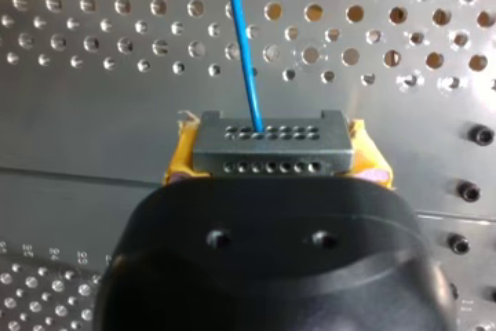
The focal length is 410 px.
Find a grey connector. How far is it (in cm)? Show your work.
Location: (270, 141)
Edge pixels: (194, 143), (350, 143)
Size in the image = 350 − 194 = 156 px
True size ≈ 4.3 cm
Depth = focal length × true size ÷ size in the image = 410 × 4.3 ÷ 156 = 11.3 cm
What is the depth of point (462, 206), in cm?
22.0
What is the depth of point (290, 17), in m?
0.206
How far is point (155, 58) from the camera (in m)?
0.224
